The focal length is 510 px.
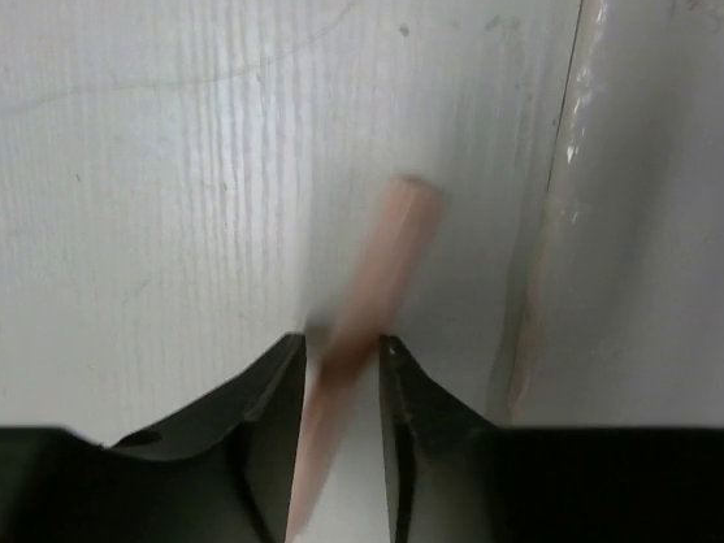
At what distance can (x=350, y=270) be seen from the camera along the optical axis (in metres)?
0.145

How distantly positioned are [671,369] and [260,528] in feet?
0.377

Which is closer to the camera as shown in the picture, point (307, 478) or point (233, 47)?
point (233, 47)

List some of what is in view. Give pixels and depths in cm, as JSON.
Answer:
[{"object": "pink pencil", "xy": [376, 265], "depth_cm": 14.3}, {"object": "table", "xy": [124, 168], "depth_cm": 14.6}]

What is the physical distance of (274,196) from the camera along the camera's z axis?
0.142 metres

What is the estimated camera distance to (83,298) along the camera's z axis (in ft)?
0.525

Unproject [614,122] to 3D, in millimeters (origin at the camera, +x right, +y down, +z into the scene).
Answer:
(61, -36, 123)

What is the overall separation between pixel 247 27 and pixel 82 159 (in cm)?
6.2

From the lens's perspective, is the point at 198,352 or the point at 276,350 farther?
the point at 198,352

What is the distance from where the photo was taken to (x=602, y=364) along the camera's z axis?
140 millimetres

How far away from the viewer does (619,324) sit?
0.137 m

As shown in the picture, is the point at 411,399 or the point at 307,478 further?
the point at 307,478

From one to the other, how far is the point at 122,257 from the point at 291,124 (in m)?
0.067

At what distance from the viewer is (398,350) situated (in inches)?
4.97

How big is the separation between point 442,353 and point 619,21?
9.3cm

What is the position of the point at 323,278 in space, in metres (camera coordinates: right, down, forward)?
(-0.011, 0.002, 0.147)

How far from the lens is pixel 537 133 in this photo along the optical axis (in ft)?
0.419

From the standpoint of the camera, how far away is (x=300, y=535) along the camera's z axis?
174mm
